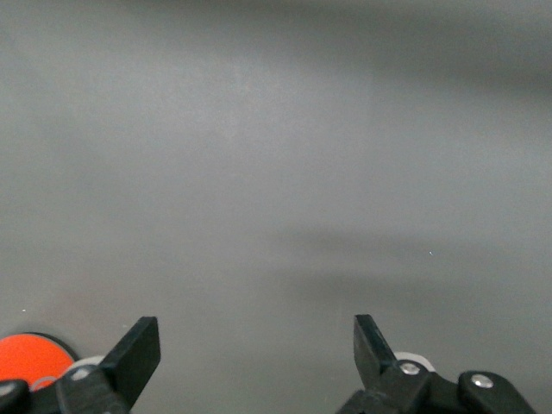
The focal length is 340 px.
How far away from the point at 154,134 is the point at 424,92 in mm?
426

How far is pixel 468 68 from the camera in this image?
1.639ft

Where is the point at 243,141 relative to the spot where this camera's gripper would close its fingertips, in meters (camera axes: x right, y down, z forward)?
(-0.045, -0.172, 0.365)

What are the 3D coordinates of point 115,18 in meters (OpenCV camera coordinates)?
(-0.249, -0.292, 0.504)

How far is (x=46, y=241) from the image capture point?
0.57 metres

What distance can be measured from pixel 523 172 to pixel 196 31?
1.820 feet

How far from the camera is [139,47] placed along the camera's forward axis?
1.672ft

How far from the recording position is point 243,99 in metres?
0.52

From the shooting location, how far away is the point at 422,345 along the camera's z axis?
579mm

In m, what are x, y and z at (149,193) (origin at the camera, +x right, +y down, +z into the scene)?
(-0.212, -0.028, 0.549)

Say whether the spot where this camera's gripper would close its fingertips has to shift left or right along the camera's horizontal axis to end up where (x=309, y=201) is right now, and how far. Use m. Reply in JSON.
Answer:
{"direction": "right", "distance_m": 0.060}

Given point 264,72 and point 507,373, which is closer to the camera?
point 264,72

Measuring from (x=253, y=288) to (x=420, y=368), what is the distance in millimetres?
479

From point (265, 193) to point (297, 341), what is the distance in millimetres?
268

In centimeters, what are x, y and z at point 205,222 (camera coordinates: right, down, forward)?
(-12.1, 2.0, 55.5)

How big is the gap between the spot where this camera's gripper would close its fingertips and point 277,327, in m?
0.44

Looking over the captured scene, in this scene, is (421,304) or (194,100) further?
(421,304)

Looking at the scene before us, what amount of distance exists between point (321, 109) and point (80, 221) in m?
0.44

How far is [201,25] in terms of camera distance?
0.50 m

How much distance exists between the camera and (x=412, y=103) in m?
0.51

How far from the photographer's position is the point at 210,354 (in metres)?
0.60

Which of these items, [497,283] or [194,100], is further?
[497,283]

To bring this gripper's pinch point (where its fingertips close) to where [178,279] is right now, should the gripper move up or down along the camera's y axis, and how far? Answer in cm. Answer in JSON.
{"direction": "down", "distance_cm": 5.7}

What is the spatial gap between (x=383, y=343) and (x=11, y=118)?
25.83 inches

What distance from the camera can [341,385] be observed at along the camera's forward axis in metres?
0.60
